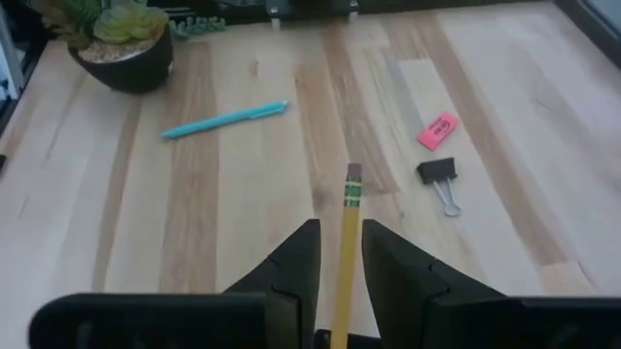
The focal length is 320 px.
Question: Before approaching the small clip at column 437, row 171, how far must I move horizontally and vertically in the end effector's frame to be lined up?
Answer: right 108 mm, then down 45 mm

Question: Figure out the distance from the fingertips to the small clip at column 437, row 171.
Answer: 221 mm

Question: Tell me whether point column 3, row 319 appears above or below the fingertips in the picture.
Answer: below

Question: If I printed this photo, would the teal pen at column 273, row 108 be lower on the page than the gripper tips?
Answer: no

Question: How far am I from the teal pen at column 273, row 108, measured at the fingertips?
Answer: 263 mm

